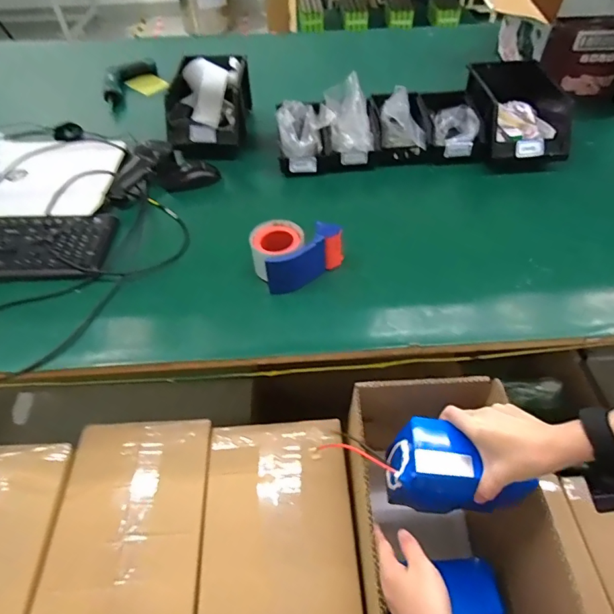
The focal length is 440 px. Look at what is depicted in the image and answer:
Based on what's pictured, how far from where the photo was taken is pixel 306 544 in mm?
592

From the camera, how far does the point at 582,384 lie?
3.418ft

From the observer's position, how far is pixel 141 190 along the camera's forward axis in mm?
919

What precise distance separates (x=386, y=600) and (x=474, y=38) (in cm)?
162.0

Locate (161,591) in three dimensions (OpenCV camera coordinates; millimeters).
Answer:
(-189, 372, 574)

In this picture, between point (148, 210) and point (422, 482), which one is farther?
point (148, 210)

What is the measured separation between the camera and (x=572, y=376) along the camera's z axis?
3.421 ft

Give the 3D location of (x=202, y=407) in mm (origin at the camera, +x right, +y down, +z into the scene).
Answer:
(-348, 334, 1458)

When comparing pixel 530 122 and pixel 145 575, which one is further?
pixel 530 122

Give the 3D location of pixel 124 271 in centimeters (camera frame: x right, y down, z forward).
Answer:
(-31.2, -6.1, 75.3)

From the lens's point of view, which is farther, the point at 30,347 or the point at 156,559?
the point at 30,347

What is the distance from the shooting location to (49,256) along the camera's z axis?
76.2 centimetres

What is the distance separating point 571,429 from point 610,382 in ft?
2.48

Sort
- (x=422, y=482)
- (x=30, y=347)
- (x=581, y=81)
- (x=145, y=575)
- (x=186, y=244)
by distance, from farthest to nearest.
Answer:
(x=581, y=81) > (x=186, y=244) > (x=30, y=347) > (x=145, y=575) > (x=422, y=482)

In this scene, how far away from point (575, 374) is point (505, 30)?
0.99 metres

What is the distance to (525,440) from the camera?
1.554ft

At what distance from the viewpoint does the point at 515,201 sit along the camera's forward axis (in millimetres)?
886

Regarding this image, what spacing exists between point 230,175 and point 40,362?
0.53m

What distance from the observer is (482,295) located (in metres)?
0.74

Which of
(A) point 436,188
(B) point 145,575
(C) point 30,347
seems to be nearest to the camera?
(B) point 145,575

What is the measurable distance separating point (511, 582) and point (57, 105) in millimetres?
1682

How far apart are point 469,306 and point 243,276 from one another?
1.278 feet

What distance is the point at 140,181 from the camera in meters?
0.92
